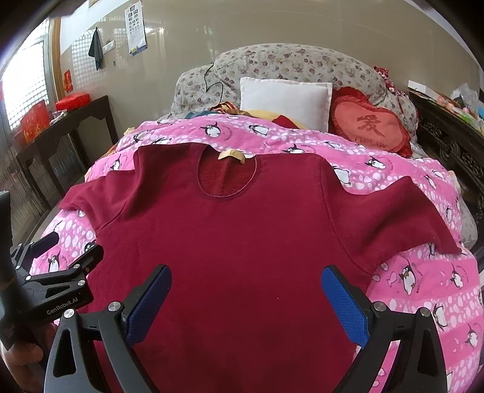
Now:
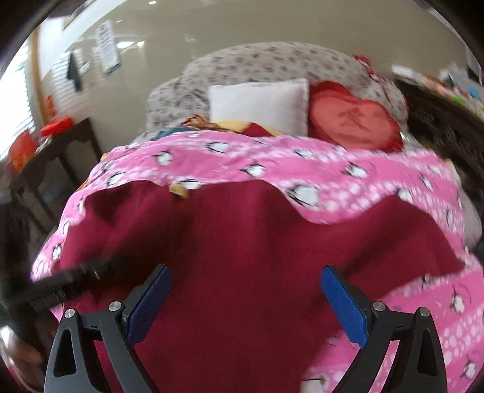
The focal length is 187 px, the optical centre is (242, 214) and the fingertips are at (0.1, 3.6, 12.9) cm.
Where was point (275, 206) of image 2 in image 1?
[325, 177]
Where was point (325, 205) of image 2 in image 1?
[355, 184]
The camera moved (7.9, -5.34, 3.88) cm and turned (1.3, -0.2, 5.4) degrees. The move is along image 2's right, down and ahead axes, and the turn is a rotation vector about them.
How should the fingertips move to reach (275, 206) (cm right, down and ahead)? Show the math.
In image 1: (325, 177)
Lens distortion: too large to triangulate
Depth by eye ≈ 19.5 cm
Right of the camera = (x - centre x) * depth / focal length = (275 - 242) * 19.5 / 187 = 3.4 cm
Down from the camera = (y - centre y) * depth / focal length = (206 - 214) * 19.5 / 187 = -0.8 cm
From the fingertips = (right, down, depth) - fingertips = (3.4, -0.8, 19.5) - (0.1, 3.6, 12.9) = (3.3, -4.4, 6.6) cm
Between the fingers? no
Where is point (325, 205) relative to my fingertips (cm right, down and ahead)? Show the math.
In image 1: (355, 184)
Lens distortion: too large to triangulate
Depth by eye ≈ 25.4 cm
Right of the camera ≈ 12.1 cm
Down from the camera ≈ -1.4 cm
From the fingertips = (right, down, depth) - fingertips = (12.1, -1.4, 25.4) - (0.1, 3.6, 12.9) = (12.0, -5.0, 12.5) cm
Between the fingers? no
